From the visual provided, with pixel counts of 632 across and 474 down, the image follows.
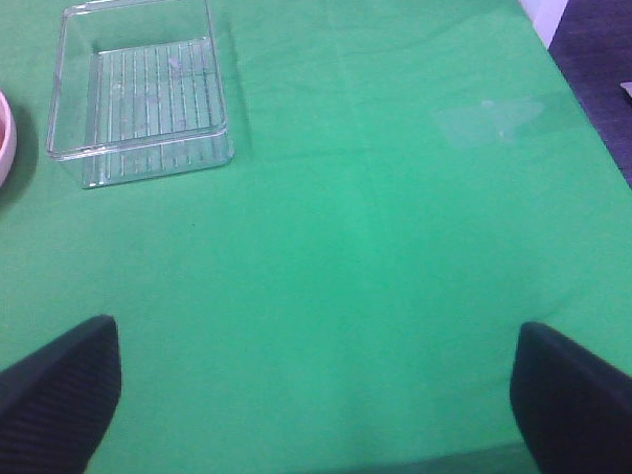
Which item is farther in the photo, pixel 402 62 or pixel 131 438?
pixel 402 62

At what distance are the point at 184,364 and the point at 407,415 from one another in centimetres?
14.2

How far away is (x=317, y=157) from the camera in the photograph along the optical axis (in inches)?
16.97

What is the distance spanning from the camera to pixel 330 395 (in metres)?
0.325

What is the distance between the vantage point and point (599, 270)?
366 mm

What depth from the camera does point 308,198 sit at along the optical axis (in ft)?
1.338

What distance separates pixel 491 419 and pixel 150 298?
23.3cm

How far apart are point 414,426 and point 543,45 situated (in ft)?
1.262

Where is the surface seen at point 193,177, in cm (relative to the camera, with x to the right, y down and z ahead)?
(-9.9, -4.8, 42.3)

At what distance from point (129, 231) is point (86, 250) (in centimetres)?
3.2

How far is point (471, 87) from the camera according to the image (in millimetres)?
471

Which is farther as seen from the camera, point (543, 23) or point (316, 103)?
point (543, 23)

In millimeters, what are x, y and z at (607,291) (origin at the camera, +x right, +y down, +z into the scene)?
(197, 37, 357)

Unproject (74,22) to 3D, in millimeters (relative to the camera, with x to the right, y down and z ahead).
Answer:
(-223, -199, 485)

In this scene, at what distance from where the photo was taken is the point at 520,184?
1.340 ft

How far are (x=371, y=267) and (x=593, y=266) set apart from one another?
15.4 centimetres

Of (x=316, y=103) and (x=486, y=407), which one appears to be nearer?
(x=486, y=407)

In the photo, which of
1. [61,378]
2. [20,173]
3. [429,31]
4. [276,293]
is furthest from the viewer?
[429,31]

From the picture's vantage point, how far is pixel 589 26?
1476 mm

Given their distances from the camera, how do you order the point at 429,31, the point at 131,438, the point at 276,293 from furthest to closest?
the point at 429,31 > the point at 276,293 > the point at 131,438

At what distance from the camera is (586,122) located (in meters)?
0.443

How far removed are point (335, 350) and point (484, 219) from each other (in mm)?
152

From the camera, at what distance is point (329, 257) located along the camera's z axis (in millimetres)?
377
